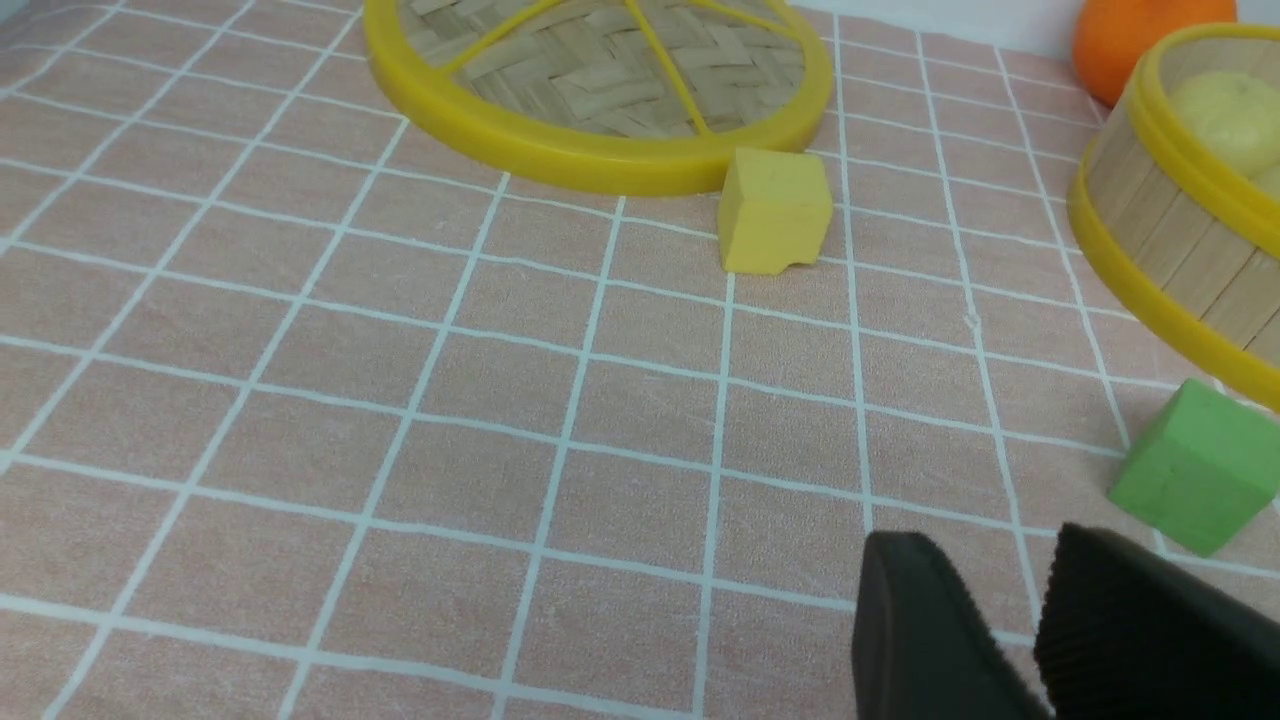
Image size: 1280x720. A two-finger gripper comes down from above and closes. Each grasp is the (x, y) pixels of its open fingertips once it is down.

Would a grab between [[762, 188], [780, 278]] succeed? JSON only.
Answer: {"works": true}

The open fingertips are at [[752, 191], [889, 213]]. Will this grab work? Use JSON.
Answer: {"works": false, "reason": "finger_hits_object"}

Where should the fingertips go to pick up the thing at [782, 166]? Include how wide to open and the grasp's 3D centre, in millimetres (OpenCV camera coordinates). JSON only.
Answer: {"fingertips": [[691, 222], [835, 236]], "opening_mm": 59, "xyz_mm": [47, -56, 356]}

